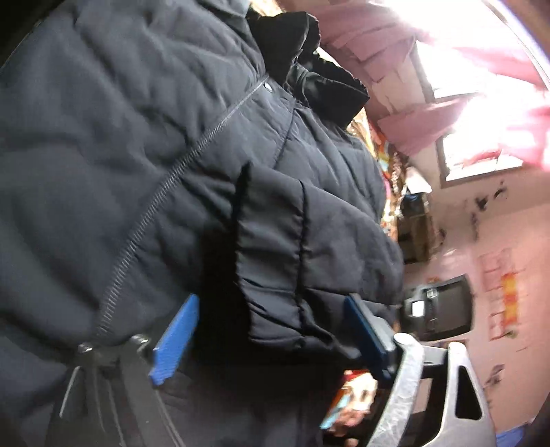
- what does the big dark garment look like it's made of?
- It looks like a smooth, padded synthetic fabric, maybe nylon or polyester.
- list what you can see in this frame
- A black zip-up jacket, the gripper's jaws, a TV, pink curtains, a window, a patterned colourful cloth and some wall decorations.
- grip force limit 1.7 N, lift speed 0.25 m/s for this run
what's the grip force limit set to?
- 1.7 N
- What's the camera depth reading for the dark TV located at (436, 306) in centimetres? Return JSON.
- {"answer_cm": 116.2}
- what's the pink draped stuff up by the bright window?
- pink curtains
